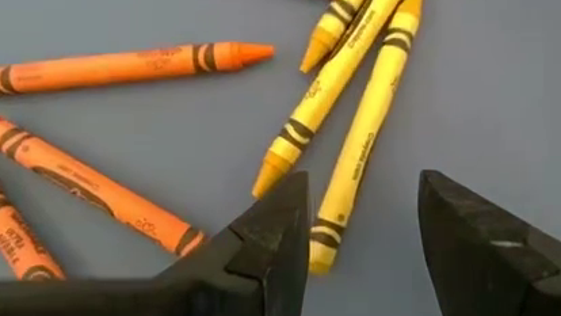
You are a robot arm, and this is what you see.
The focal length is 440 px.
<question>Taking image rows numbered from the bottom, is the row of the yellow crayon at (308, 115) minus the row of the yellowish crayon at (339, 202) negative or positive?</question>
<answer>Positive.</answer>
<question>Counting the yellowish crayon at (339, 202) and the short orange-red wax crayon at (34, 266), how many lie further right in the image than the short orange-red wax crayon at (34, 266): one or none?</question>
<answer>One.</answer>
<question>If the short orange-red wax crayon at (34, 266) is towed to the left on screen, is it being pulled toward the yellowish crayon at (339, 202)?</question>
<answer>No.</answer>
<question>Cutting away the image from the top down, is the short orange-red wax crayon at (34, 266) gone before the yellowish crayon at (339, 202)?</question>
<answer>No.</answer>
